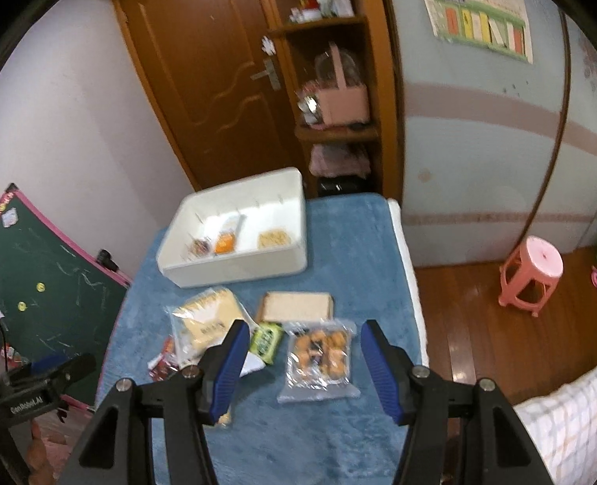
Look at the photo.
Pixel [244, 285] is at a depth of 449mm.
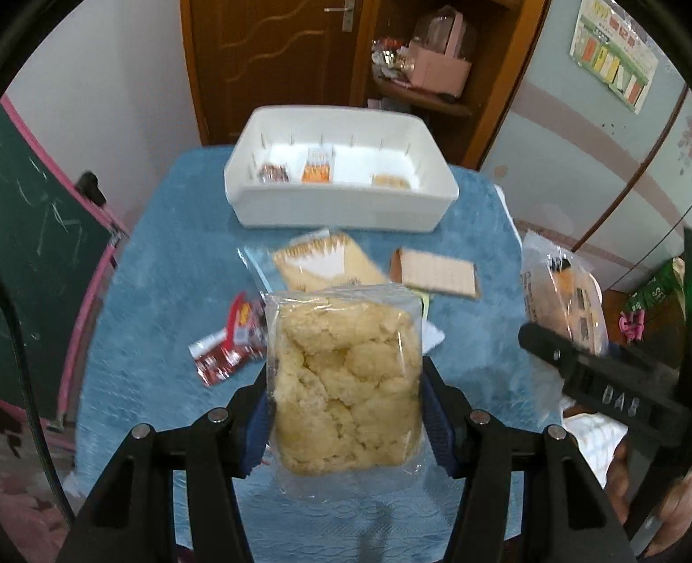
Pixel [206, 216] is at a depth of 379mm.
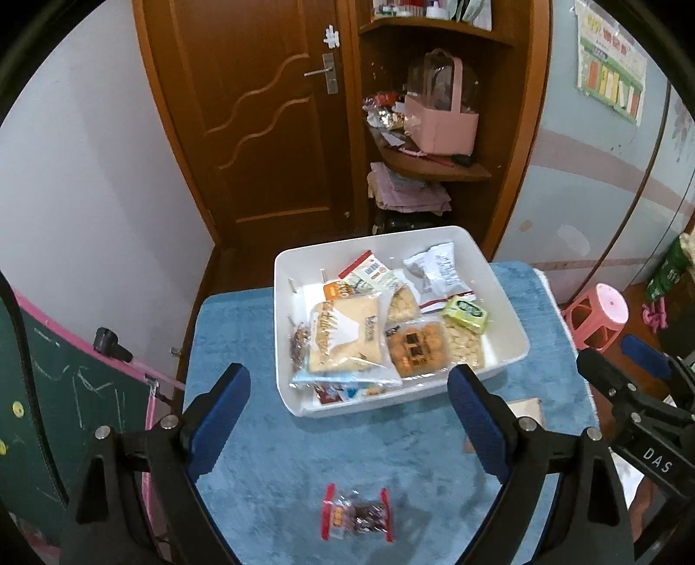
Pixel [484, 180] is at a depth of 630mm.
